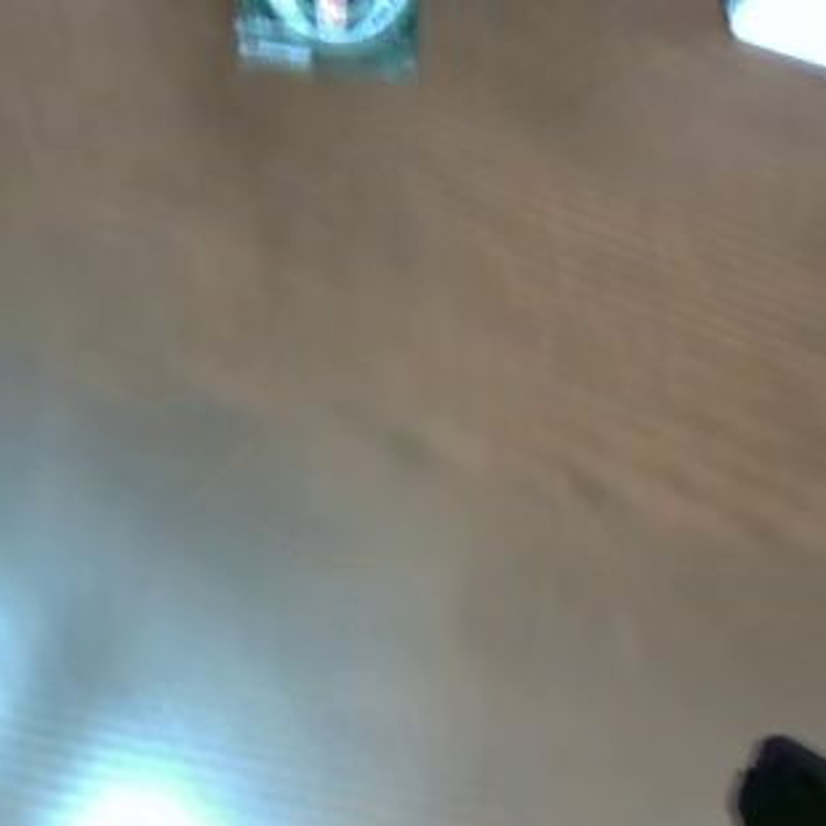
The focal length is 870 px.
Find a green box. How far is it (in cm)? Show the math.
Location: (323, 38)
Edge pixels: (238, 41), (416, 41)
Span in the image = 416 - 238 = 178 px
Real span ≈ 6.7 cm
Distance = focal length × real span / span in the image = 870 × 6.7 / 178 = 32.7 cm
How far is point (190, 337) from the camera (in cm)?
32.7
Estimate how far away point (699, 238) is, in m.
0.364
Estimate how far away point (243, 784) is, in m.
0.362
